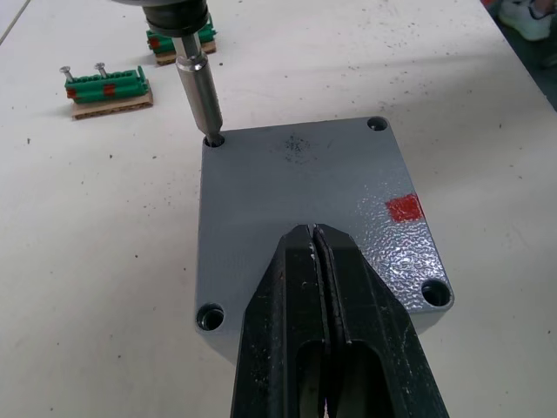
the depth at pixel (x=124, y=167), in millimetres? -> Looks like 191 mm.
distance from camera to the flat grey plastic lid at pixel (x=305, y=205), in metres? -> Roughly 0.110 m.
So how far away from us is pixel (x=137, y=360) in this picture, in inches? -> It's about 5.3 in away.
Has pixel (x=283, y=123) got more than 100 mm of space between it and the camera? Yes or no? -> Yes.
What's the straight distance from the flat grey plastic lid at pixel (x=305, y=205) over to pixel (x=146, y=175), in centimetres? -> About 11.4 cm, straight-line.
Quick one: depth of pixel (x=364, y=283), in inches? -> It's about 2.8 in away.
